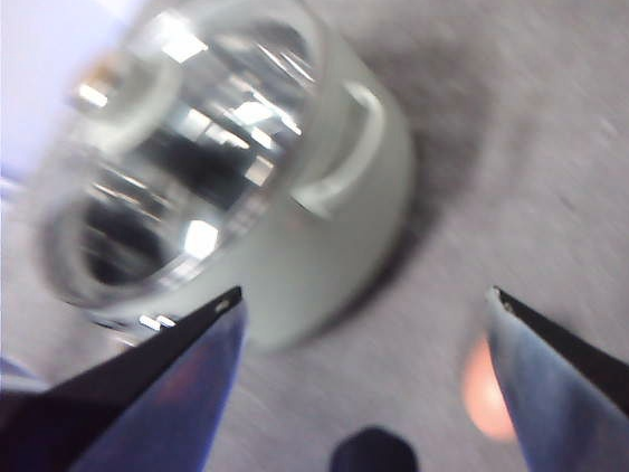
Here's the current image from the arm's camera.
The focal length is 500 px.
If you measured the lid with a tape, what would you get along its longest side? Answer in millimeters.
241mm

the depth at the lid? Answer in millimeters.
427mm

